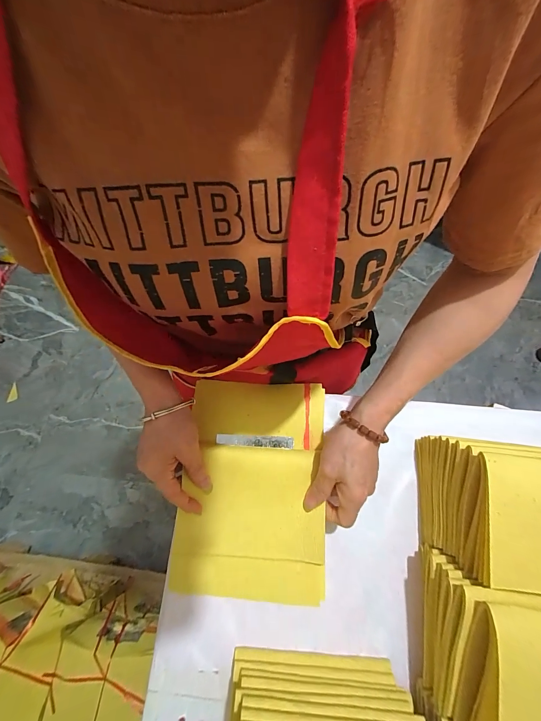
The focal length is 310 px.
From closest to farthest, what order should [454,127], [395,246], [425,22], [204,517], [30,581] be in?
[425,22] → [454,127] → [395,246] → [204,517] → [30,581]

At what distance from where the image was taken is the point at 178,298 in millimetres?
187

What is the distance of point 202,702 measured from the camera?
310 mm

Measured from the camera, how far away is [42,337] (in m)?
1.466

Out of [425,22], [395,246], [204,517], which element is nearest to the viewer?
[425,22]

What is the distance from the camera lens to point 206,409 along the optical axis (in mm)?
374

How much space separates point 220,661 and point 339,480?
0.233 m

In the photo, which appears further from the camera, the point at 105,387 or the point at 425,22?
the point at 105,387

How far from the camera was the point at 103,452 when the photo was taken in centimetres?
126.7

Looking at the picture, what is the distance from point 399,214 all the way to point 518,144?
0.277ft

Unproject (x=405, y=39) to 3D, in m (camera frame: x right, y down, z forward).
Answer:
(0.051, -0.122, 0.117)

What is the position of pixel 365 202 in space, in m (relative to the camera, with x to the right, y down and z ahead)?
(0.047, -0.078, 0.152)

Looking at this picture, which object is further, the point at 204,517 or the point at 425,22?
the point at 204,517

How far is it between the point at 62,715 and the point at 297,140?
107.8 cm

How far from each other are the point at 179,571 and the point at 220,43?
1.300 ft

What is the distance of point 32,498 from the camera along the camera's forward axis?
3.945ft

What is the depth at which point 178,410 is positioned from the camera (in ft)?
1.052

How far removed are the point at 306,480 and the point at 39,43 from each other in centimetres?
35.9

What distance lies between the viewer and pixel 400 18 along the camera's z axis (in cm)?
11.2

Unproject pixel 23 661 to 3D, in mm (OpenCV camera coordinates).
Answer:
(-543, 662, 675)

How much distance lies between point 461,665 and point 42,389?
1630mm

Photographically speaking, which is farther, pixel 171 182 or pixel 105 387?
pixel 105 387

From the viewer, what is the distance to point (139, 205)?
0.155 meters
